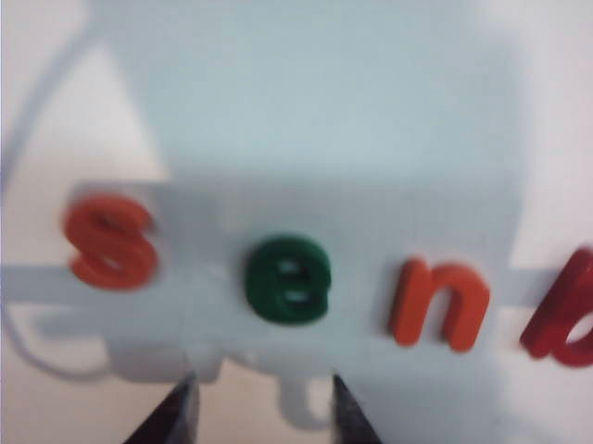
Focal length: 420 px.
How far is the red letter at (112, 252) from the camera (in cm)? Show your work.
Actual size: about 2.5 cm
Edge pixels: (103, 194), (118, 289)
Apparent size = sqrt((118 - 103)^2 + (289 - 194)^2) = 96 px
Distance = focal length * actual size / apparent size = 420 * 2.5 / 96 = 10.9 cm
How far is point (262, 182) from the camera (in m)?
0.10
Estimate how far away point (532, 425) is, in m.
0.14
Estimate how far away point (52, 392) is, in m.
0.13
